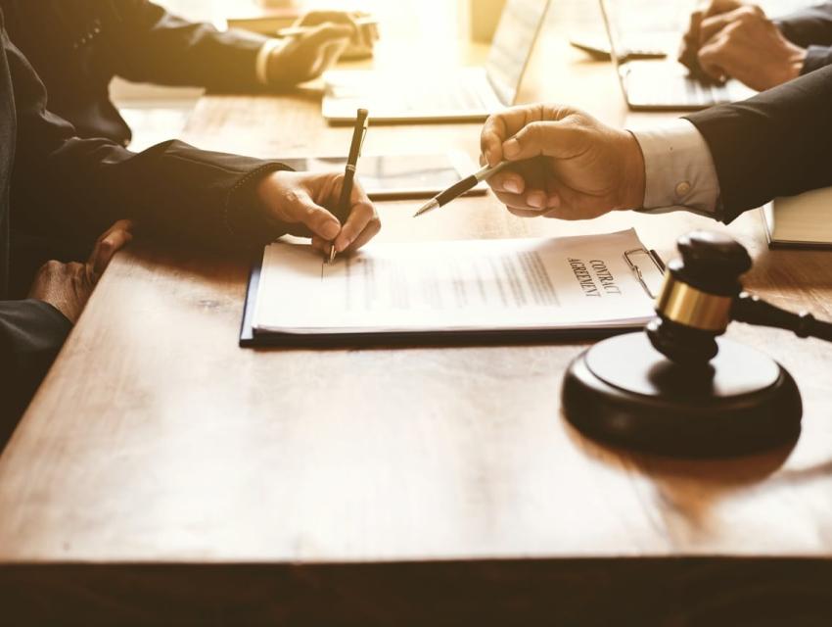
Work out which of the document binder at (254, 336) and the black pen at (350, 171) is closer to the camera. The document binder.
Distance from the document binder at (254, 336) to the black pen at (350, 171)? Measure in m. About 0.221 meters.
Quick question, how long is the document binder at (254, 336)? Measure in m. About 0.290 meters.
